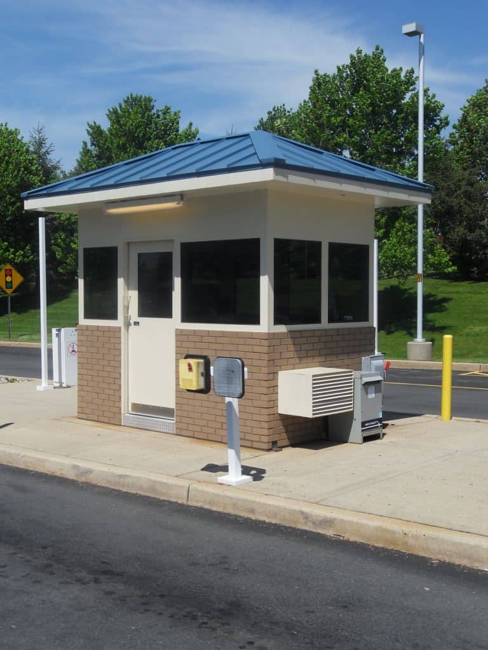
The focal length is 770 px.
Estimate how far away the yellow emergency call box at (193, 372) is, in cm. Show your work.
Opposite edges: (191, 358), (191, 391)
Physical size: about 31.4 cm
Size in the image = 391 - 358 = 33 px
Distance = focal length * physical size / size in the image = 770 * 31.4 / 33 = 732.7 cm
